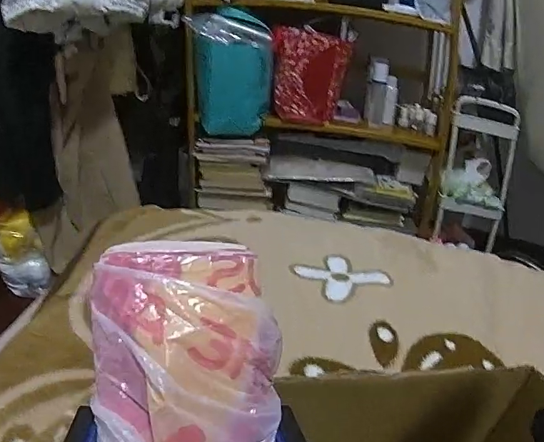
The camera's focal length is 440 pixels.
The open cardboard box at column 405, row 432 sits 24.0 cm from the camera.
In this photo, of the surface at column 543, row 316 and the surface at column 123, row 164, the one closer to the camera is the surface at column 543, row 316.
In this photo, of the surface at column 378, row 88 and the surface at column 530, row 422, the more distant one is the surface at column 378, row 88.
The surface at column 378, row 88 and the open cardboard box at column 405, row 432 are 107.9 cm apart.
